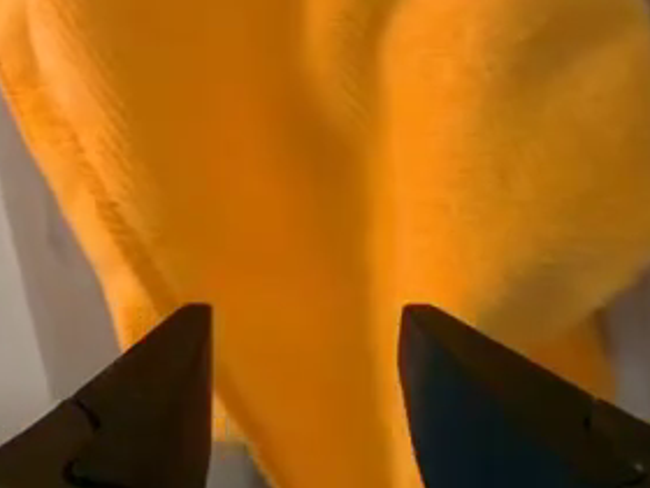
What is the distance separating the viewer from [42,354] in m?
0.230

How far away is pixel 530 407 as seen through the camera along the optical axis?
76 mm

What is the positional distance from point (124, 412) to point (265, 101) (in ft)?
0.340

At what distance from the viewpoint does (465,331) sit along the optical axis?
0.098m

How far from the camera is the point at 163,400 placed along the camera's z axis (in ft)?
0.240

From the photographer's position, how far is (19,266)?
0.225 m

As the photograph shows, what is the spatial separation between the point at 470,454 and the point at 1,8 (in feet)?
0.583

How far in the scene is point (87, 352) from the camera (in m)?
0.223

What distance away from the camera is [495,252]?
134 mm

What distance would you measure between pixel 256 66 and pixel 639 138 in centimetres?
7.7

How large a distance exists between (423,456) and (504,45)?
6.9 centimetres

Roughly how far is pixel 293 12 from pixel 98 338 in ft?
0.379

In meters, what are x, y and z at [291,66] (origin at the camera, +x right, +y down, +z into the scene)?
(-0.008, -0.038, 0.161)

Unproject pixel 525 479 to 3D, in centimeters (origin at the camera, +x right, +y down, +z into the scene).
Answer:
(1.8, 2.2, 7.3)

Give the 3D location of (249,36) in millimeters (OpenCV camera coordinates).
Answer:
(-17, -45, 160)

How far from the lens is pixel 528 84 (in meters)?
0.129

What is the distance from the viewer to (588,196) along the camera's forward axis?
131 mm
